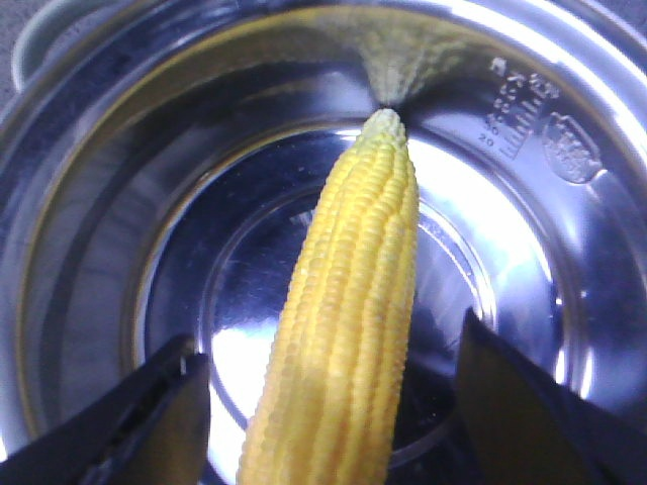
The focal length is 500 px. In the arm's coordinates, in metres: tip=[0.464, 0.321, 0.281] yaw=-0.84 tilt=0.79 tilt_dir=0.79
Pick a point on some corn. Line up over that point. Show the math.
Corn: at (321, 423)
Where the gripper would land: (341, 390)
Error right in the picture ≈ -0.007 m
Error up in the picture ≈ -0.009 m
Picture right, in the arm's axes = (cos(yaw), sin(yaw)) = (cos(-0.84), sin(-0.84)) = (0.667, -0.745)
Picture up, in the arm's axes = (-sin(yaw), cos(yaw)) = (0.745, 0.667)
Move = error right * picture right + error up * picture up = -0.007 * (0.667, -0.745) + (-0.009) * (0.745, 0.667) = (-0.011, -0.001) m
New position = tip + move = (0.464, 0.321) + (-0.011, -0.001) = (0.453, 0.320) m
Distance to move = sqrt((-0.011)^2 + (-0.001)^2) = 0.011 m
Already lined up (within 0.02 m)? 0.011 < 0.02, so yes
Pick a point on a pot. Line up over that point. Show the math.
Pot: at (169, 152)
Where the gripper would land: (341, 390)
Error right in the picture ≈ -0.071 m
Error up in the picture ≈ 0.100 m
Picture right, in the arm's axes = (cos(yaw), sin(yaw)) = (cos(-0.84), sin(-0.84)) = (0.667, -0.745)
Picture up, in the arm's axes = (-sin(yaw), cos(yaw)) = (0.745, 0.667)
Move = error right * picture right + error up * picture up = -0.071 * (0.667, -0.745) + 0.100 * (0.745, 0.667) = (0.027, 0.120) m
New position = tip + move = (0.464, 0.321) + (0.027, 0.120) = (0.491, 0.441) m
Distance to move = sqrt(0.027^2 + 0.120^2) = 0.123 m
Already lined up (within 0.02 m)? 0.123 >= 0.02, so no
